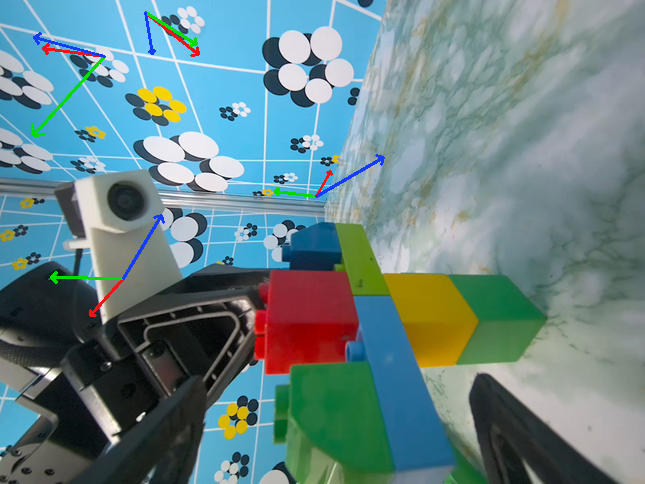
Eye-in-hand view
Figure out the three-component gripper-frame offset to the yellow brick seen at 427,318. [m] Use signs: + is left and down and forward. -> -0.042, -0.004, 0.030
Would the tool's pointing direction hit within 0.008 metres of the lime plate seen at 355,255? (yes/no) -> No
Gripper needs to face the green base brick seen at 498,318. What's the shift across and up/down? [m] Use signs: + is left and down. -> -0.076, -0.001
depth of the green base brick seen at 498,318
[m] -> 0.124
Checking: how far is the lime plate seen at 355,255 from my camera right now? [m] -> 0.148
